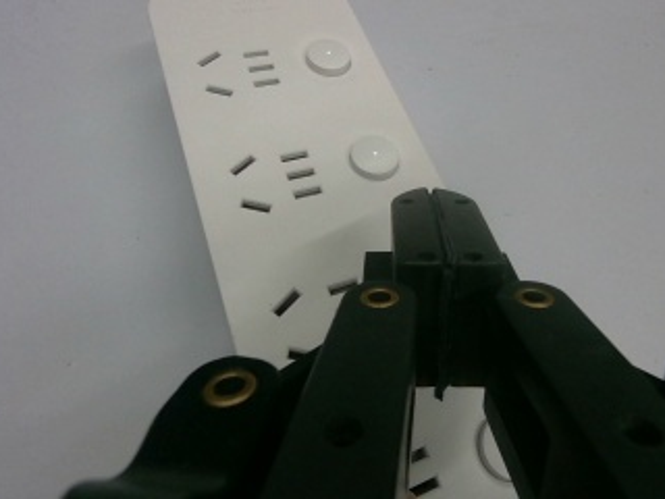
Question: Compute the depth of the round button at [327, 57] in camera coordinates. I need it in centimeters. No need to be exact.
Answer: 14 centimeters

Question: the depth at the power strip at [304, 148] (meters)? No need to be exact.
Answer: 0.13 meters

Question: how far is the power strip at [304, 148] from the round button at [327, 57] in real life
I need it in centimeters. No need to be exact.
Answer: 4 centimeters

